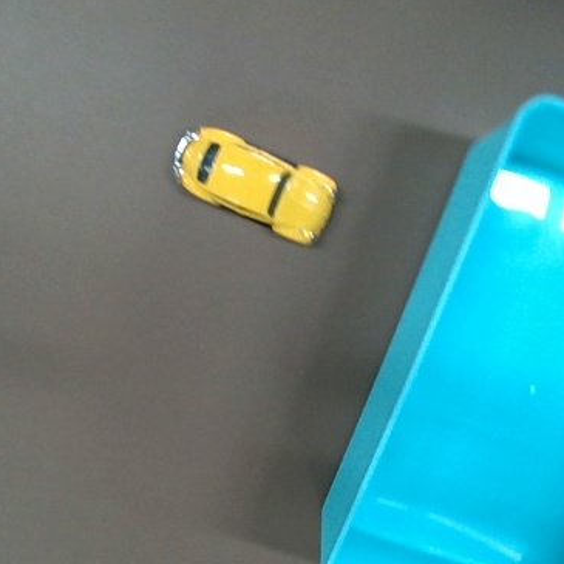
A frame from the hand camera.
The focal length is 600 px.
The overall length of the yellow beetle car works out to 113 mm.
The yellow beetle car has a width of 42 mm.
